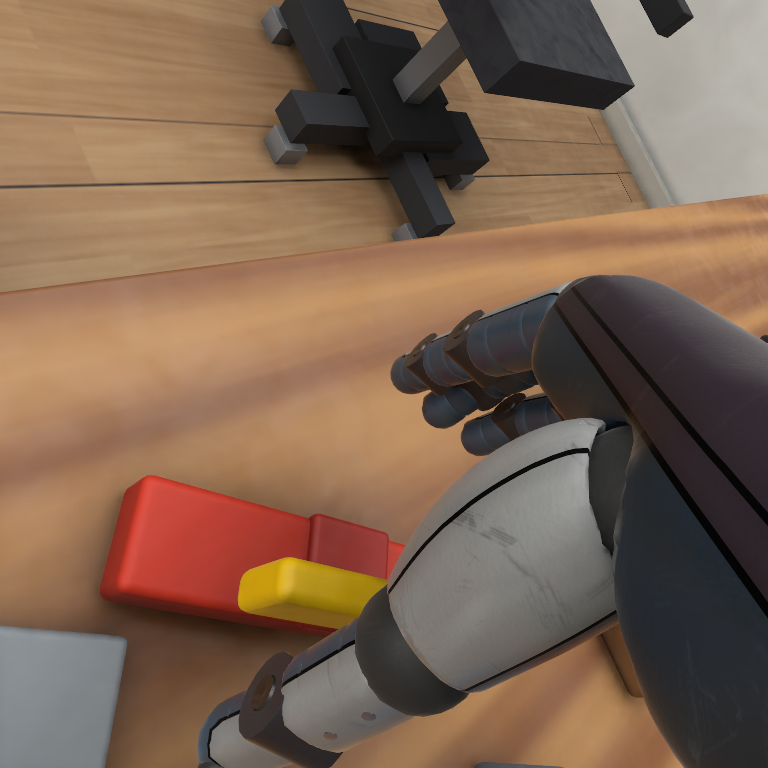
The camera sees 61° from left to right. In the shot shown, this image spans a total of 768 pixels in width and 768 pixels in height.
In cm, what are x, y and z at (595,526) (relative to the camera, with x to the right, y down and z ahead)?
(2.3, 1.6, 7.3)

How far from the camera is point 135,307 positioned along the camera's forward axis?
0.695 feet

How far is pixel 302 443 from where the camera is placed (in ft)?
0.769

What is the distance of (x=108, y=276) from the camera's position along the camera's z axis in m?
1.032

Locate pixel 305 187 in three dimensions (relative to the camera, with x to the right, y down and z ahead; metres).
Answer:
(-0.168, -0.420, 1.399)

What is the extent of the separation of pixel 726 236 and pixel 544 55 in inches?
24.80

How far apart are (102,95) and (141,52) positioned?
15.8cm

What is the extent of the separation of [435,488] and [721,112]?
2.738 metres

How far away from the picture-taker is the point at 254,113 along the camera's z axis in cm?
138.2

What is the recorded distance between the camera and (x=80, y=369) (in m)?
0.193

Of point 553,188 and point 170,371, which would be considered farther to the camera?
point 553,188

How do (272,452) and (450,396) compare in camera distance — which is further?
(272,452)

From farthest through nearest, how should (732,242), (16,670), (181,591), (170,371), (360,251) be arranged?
(732,242) → (360,251) → (170,371) → (181,591) → (16,670)

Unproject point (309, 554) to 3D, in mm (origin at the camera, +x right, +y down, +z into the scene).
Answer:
(-22, 51, 197)

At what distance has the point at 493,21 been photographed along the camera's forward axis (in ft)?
3.488

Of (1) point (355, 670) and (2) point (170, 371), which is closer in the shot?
(1) point (355, 670)

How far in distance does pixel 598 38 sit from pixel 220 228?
0.867m

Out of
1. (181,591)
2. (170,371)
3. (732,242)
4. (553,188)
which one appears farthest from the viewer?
(553,188)

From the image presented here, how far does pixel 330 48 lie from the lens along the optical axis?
1.433 metres

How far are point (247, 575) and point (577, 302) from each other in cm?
9.6

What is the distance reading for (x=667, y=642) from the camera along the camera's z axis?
2.38 inches

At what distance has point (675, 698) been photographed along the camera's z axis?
6.0 centimetres

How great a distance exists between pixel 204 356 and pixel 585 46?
51.97 inches
